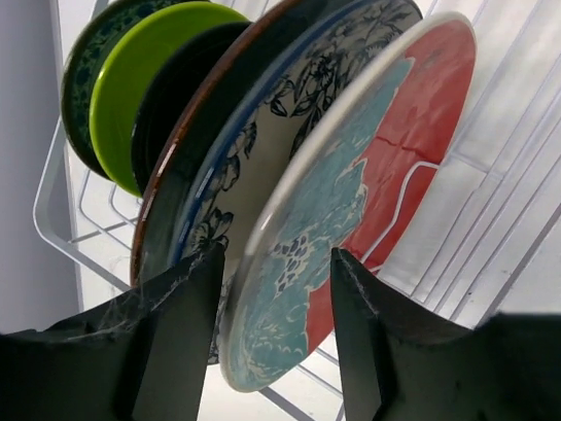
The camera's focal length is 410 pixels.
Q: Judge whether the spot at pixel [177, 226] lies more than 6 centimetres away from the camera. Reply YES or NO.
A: YES
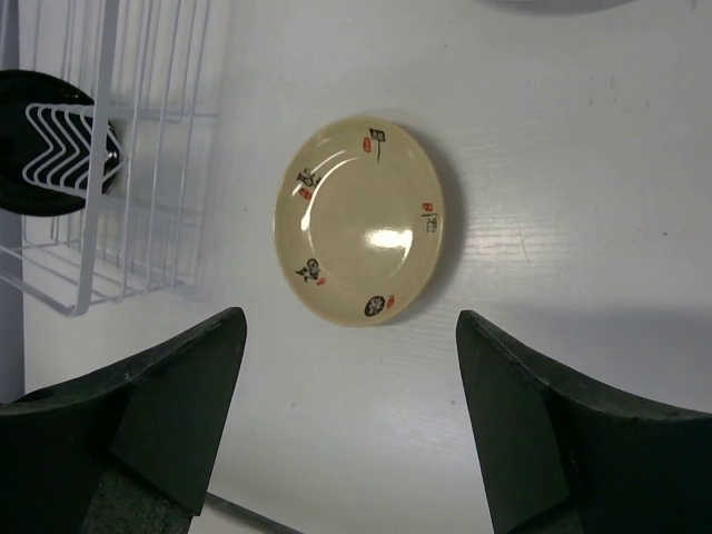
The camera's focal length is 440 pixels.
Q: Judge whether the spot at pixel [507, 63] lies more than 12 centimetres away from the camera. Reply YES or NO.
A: YES
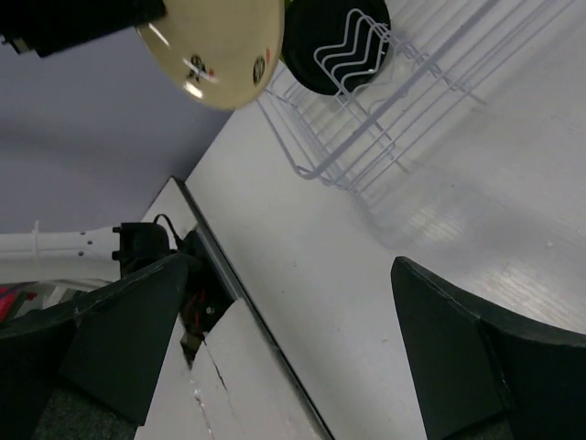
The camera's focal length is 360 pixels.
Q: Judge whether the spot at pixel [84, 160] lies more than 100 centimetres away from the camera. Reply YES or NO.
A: NO
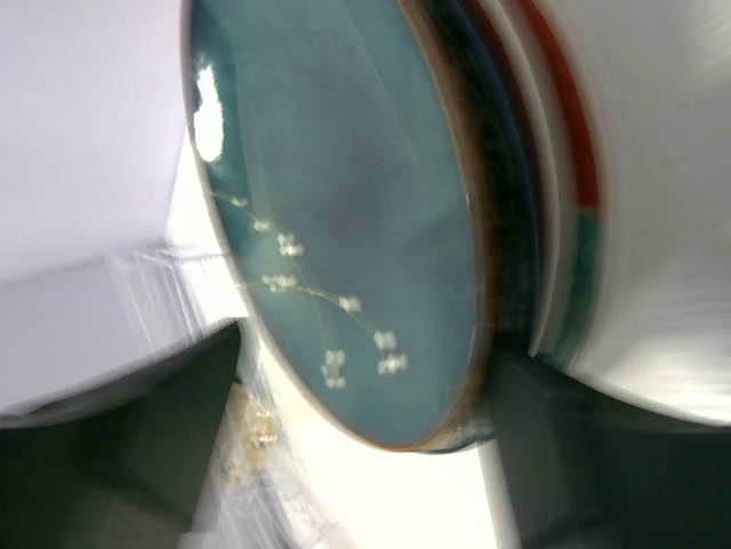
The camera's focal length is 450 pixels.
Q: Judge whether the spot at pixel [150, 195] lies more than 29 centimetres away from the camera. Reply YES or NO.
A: YES
